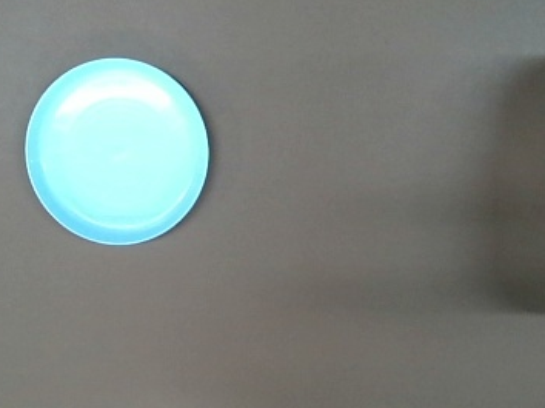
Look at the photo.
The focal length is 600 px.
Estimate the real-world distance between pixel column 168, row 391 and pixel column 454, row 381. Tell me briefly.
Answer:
Straight line: 30.6 cm.
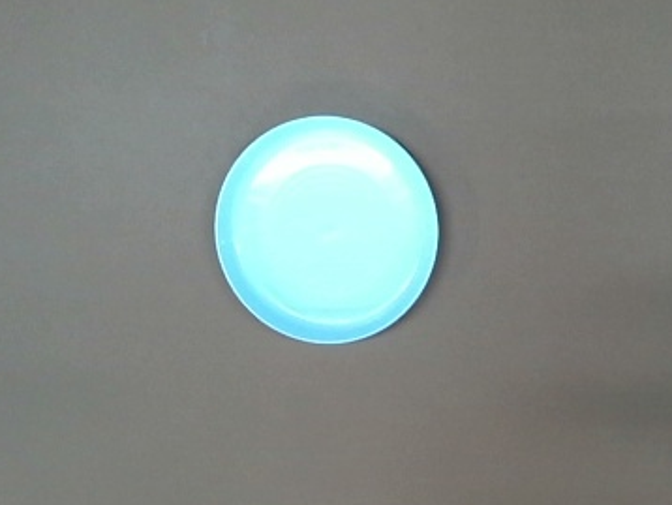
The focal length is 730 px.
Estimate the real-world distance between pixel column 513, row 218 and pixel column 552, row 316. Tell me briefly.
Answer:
Straight line: 8.8 cm.
